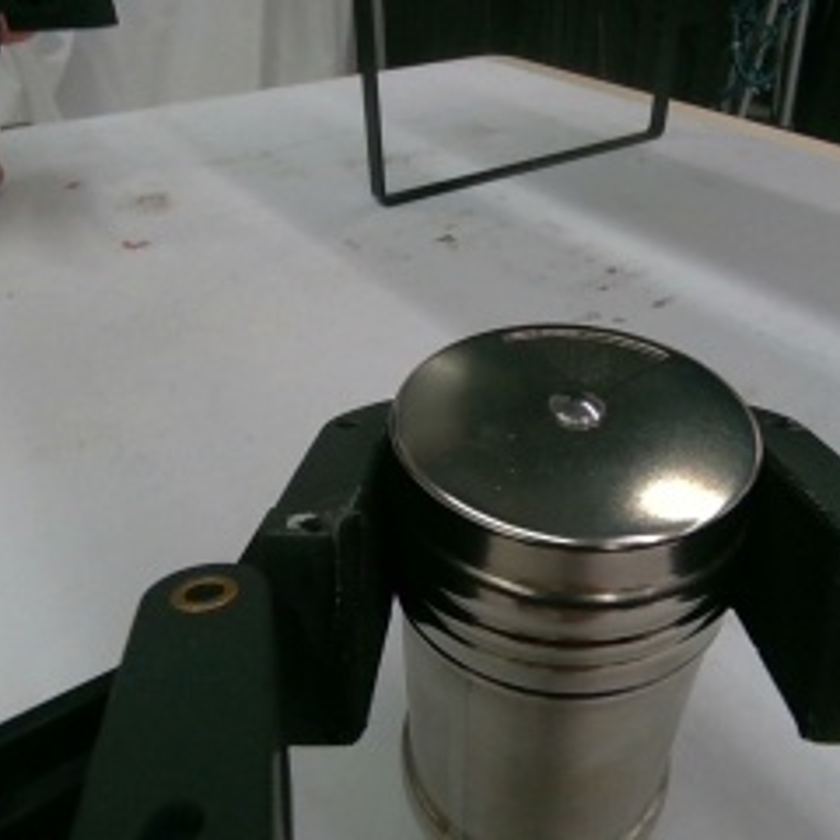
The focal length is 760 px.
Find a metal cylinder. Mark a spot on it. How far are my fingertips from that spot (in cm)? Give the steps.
Where the fingertips would meet: at (545, 476), depth ≈ 11.2 cm
Metal cylinder: at (575, 442), depth ≈ 7.7 cm
Ahead = object depth − fingertip depth = 7.7 − 11.2 = -3.5 cm
Right of the fingertips ≈ 0.0 cm
Down from the fingertips ≈ -0.6 cm
Distance = √(ahead² + right² + down²) = √((-3.5)² + 0.0² + (-0.6)²) = 3.6 cm
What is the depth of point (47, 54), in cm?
143.7
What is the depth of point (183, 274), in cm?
30.8
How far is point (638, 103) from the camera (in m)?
0.525
